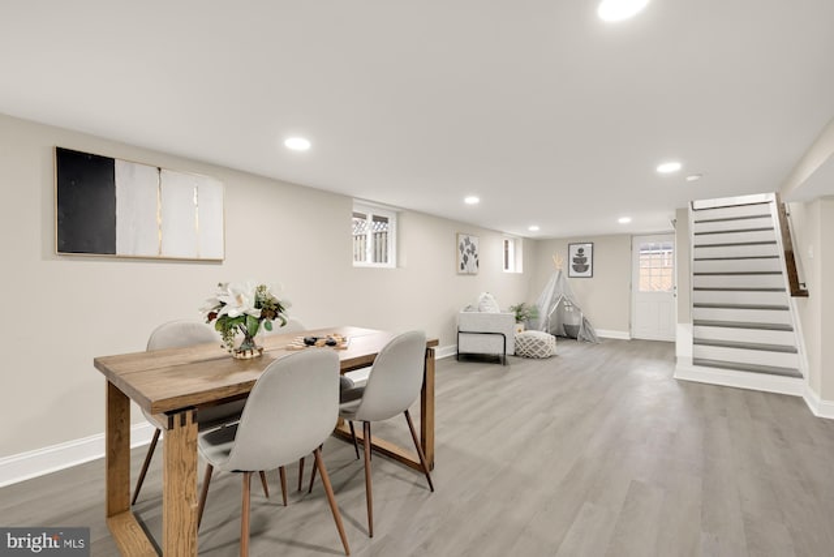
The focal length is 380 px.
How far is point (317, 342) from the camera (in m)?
2.224
